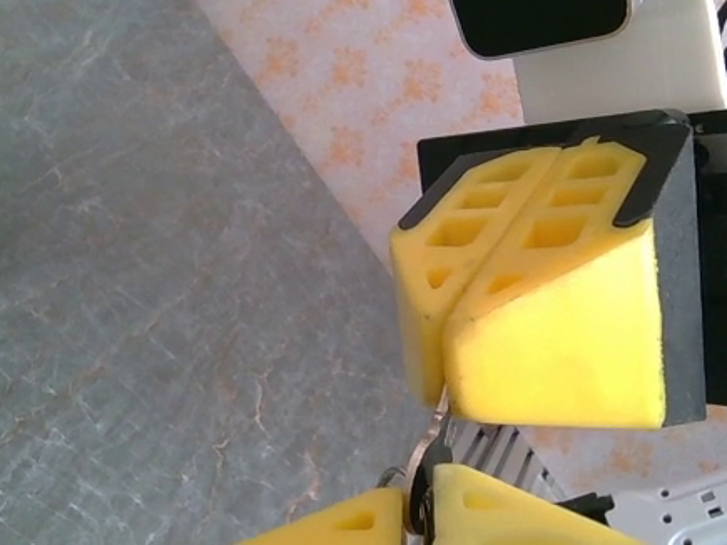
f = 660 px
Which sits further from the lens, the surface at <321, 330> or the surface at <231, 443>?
the surface at <321, 330>
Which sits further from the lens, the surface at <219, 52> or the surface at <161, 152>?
the surface at <219, 52>
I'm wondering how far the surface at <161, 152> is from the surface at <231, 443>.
26.6 cm
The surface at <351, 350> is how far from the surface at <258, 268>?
11.7 cm
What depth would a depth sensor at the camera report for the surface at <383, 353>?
65.8 cm
